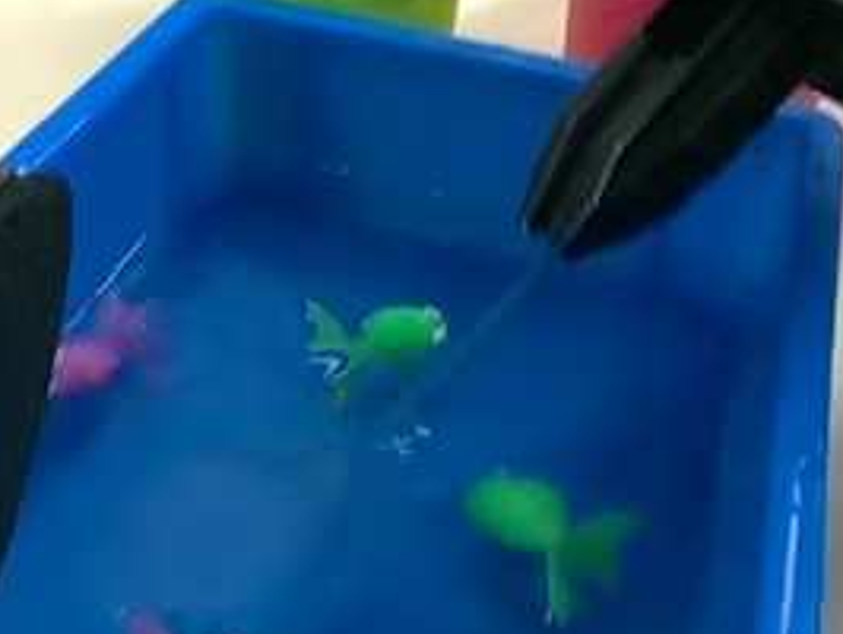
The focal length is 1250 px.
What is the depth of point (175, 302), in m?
0.34
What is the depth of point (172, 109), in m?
0.35
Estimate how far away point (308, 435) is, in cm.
30.9
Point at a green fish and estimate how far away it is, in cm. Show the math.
Location: (524, 511)
Edges: (522, 480), (607, 587)
Apparent size = sqrt((607 - 522)^2 + (587 - 480)^2) = 137 px
Actual size ≈ 3.1 cm
Distance = focal length * actual size / apparent size = 1250 * 3.1 / 137 = 28.3 cm
